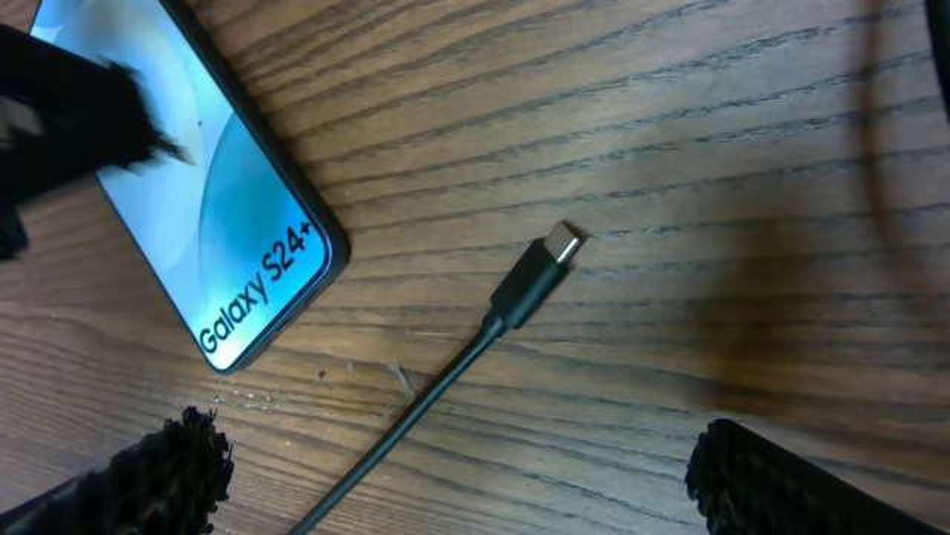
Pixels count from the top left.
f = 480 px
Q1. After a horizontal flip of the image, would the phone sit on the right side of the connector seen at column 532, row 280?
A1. yes

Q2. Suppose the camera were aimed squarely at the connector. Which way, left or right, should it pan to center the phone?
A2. left

